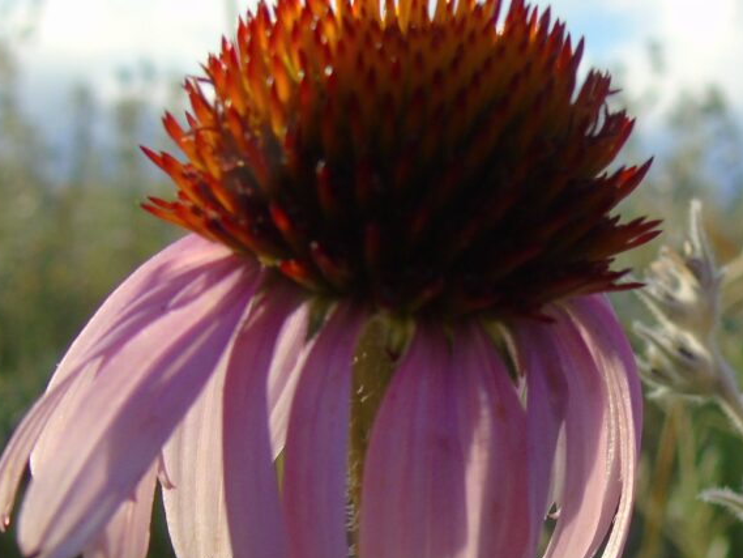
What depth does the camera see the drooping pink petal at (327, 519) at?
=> 11.6 cm.
